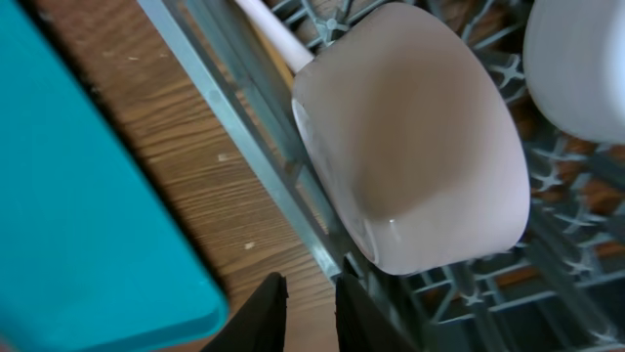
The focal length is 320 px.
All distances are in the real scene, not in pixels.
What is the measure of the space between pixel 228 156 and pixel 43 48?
6.21 inches

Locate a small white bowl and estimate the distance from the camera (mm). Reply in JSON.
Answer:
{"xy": [420, 186], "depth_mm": 112}

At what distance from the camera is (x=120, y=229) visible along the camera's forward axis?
1.006 feet

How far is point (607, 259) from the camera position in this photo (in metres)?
0.248

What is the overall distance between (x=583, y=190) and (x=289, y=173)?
0.216 m

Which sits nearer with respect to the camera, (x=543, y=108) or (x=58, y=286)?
(x=543, y=108)

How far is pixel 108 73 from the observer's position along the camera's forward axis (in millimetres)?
246

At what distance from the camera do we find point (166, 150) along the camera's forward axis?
26.7 cm

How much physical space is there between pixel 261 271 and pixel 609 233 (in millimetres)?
281

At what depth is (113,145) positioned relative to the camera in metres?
0.258

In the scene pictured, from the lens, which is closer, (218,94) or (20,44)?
(218,94)

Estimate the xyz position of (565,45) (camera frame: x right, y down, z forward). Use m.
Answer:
(0.117, -0.059, 0.143)

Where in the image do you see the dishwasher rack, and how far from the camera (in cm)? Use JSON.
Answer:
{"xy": [244, 137], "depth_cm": 14.2}

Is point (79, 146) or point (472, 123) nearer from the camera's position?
point (472, 123)

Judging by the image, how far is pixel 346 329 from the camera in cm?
7.8

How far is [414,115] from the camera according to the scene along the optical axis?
0.111 metres

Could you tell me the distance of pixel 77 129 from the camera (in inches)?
10.51

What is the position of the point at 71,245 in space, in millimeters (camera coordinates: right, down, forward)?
(-247, 74, 325)

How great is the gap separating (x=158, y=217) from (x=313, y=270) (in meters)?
0.153
